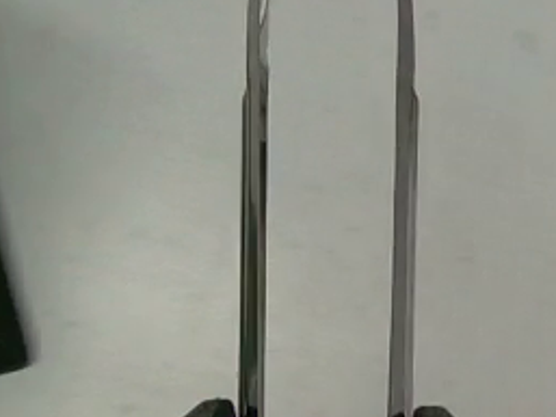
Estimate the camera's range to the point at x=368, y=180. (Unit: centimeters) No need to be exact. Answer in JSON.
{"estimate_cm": 46}
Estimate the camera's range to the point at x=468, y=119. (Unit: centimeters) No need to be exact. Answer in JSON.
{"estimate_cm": 49}
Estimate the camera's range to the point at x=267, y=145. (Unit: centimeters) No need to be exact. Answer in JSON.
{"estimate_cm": 44}
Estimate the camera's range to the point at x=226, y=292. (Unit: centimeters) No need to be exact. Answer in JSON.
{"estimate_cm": 42}
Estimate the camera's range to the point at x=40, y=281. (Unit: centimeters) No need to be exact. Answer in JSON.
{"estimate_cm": 39}
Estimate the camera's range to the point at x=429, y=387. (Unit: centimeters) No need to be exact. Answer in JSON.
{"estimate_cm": 46}
